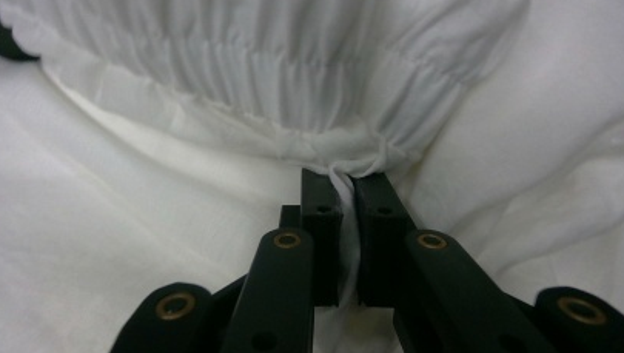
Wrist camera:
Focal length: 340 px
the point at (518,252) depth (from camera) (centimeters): 11
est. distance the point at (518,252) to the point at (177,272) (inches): 4
